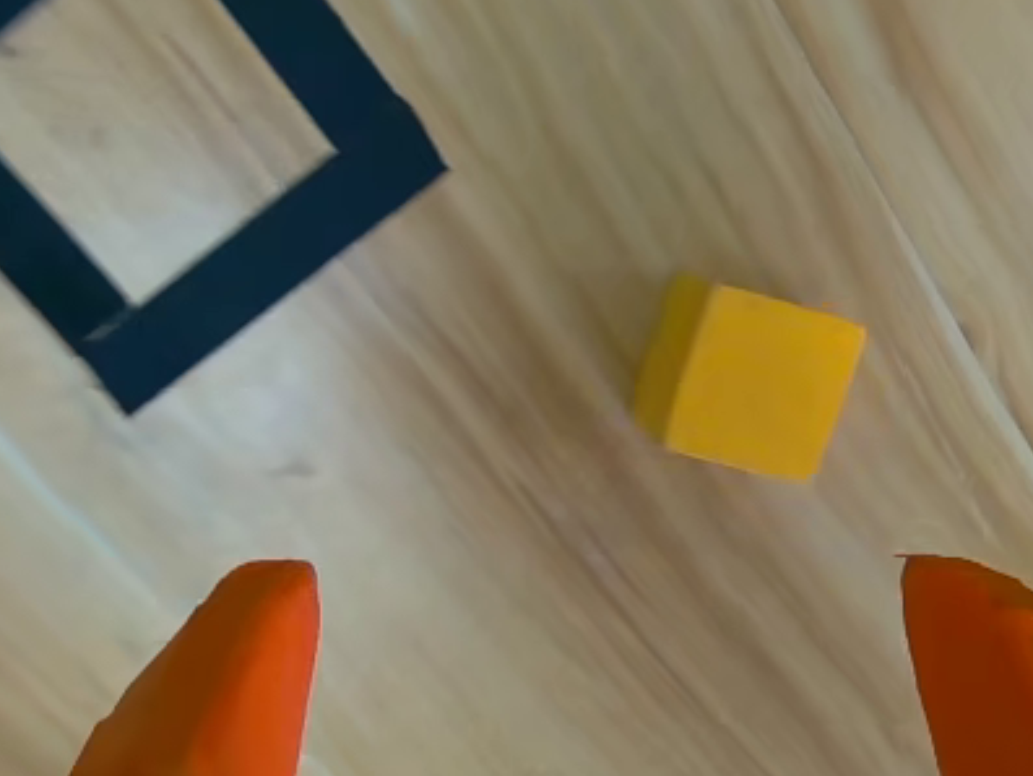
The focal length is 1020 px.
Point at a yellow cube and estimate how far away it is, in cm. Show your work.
Position in the image: (748, 373)
Endpoints: (649, 353), (840, 407)
Size in pixels = sqrt((840 - 649)**2 + (407 - 353)**2) = 198 px
Physical size ~ 4.9 cm
Distance from the camera = focal length * physical size / size in pixels = 1020 * 4.9 / 198 = 25.2 cm
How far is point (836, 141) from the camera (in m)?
0.260
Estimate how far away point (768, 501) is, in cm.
28.7
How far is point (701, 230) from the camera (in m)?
0.262
